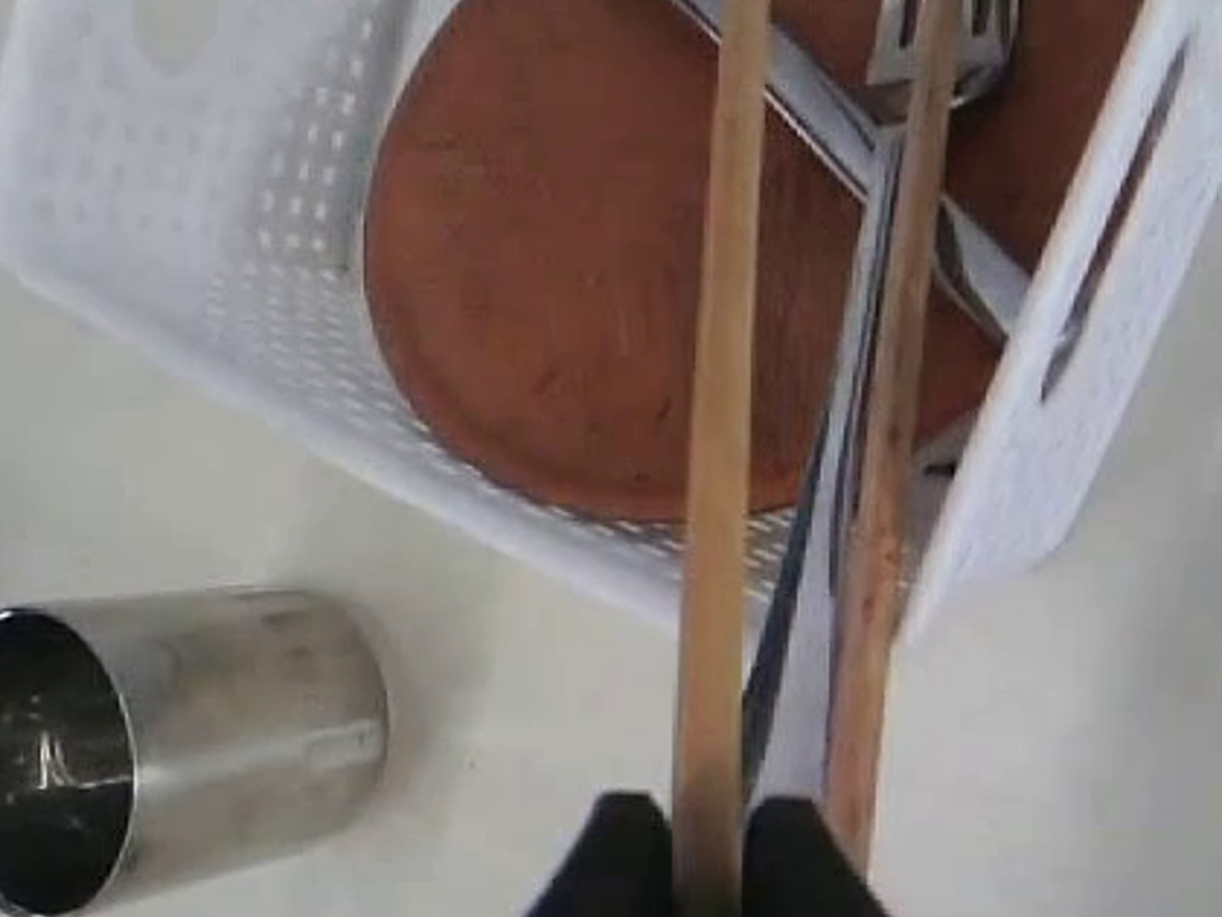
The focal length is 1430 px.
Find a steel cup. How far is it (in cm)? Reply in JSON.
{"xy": [149, 743], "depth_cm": 28.4}
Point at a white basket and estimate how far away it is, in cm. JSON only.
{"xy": [178, 251], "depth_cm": 31.5}
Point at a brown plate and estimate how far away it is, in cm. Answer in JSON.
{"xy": [586, 251], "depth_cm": 26.7}
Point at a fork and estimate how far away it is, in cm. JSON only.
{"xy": [987, 33], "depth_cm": 23.7}
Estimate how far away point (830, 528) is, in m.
0.20
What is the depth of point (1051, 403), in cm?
21.4
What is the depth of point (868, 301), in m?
0.22
